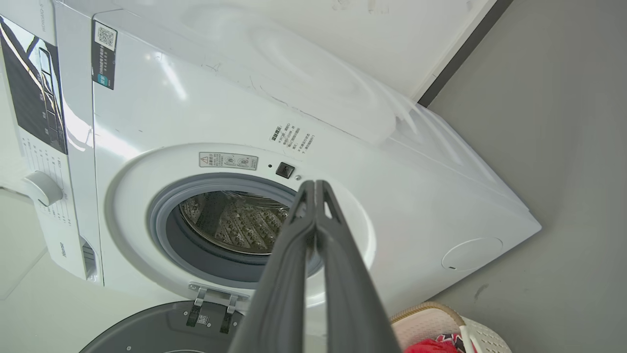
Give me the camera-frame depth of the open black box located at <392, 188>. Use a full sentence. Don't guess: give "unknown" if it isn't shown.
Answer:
unknown
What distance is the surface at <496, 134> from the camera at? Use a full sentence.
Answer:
Along the camera's viewing axis, the surface at <496, 134> is 59 cm out.
